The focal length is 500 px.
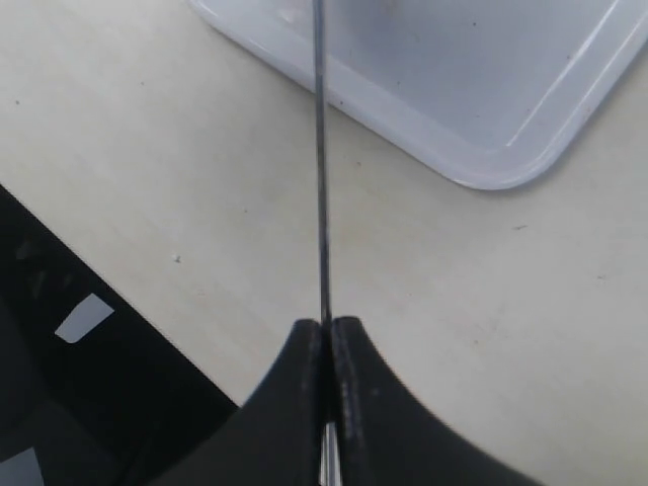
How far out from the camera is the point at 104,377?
402mm

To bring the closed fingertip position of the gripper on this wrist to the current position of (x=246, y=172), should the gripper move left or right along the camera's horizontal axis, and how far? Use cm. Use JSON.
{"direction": "left", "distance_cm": 3.9}

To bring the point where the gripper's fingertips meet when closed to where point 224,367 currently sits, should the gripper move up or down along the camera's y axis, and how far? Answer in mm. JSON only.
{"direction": "down", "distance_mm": 40}

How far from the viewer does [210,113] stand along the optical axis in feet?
0.798

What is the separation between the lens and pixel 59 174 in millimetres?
265

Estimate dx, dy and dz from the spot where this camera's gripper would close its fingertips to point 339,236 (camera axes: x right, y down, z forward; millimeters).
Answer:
(7, -27, 116)

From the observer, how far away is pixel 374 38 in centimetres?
22.2

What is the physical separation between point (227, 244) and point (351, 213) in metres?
0.065

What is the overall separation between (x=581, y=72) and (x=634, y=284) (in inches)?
3.57

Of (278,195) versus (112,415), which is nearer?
(278,195)

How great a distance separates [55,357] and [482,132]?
0.350m

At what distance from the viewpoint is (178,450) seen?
1.120ft

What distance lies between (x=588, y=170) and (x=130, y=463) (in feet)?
1.090

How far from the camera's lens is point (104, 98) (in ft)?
0.833

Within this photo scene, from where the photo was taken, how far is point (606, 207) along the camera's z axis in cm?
21.1

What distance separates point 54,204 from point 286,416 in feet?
0.781

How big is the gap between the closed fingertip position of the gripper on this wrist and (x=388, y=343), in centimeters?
12.3

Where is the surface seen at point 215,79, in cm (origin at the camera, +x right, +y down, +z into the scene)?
(-5.2, -6.9, 24.1)

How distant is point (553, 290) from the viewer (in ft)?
0.718

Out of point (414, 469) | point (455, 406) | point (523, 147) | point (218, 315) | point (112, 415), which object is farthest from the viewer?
point (112, 415)

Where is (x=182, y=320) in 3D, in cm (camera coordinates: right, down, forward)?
(-7.2, 5.1, 25.9)

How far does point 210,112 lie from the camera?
0.797 ft

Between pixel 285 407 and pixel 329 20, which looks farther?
pixel 329 20

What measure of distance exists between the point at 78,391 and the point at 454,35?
369 millimetres

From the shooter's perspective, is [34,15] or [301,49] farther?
[34,15]

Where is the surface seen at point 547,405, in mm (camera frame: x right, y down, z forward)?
(100, 82, 225)

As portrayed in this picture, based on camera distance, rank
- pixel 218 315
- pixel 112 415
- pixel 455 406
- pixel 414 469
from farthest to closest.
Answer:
pixel 112 415, pixel 218 315, pixel 455 406, pixel 414 469
